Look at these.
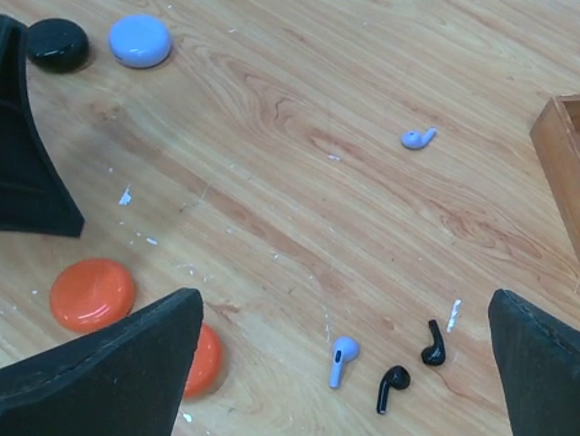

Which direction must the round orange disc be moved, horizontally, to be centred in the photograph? right
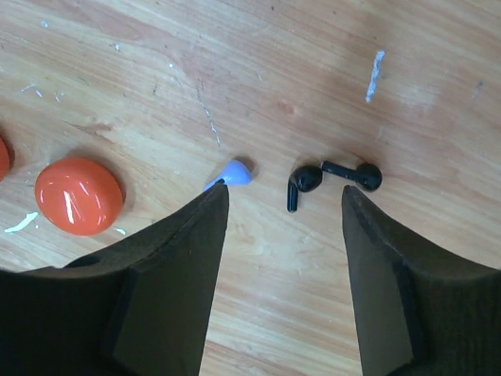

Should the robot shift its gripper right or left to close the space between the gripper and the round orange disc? left
